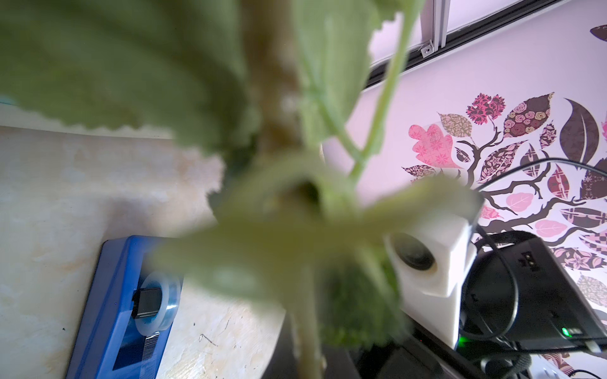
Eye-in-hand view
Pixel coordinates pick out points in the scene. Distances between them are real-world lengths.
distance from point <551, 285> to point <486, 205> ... 23.1 inches.
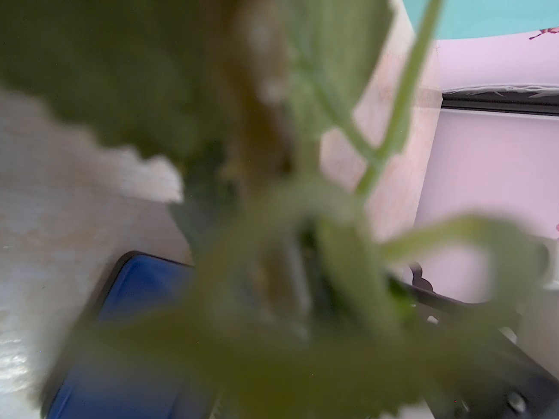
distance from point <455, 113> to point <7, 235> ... 36.2 inches.
